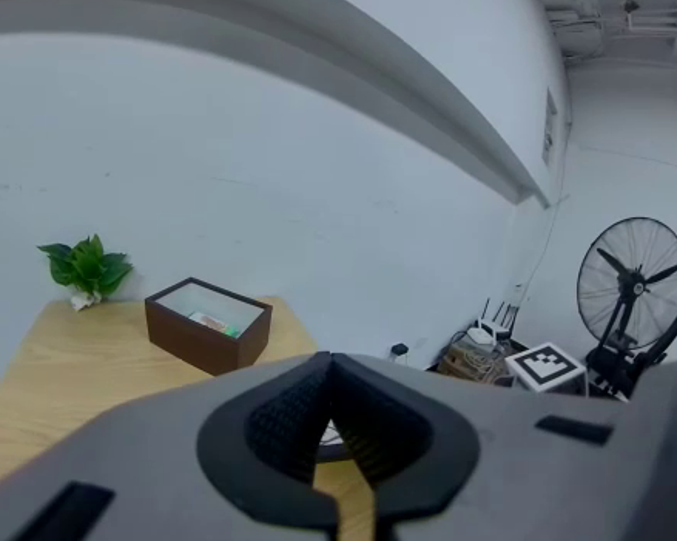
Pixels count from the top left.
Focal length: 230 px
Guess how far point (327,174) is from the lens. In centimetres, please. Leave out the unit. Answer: 62.7
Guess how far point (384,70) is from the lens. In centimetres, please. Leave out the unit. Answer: 55.6
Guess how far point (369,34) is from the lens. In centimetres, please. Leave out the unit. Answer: 40.3
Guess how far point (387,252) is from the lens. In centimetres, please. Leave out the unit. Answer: 88.1
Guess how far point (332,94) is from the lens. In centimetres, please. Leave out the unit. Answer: 53.2
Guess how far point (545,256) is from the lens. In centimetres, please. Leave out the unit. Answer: 186.8
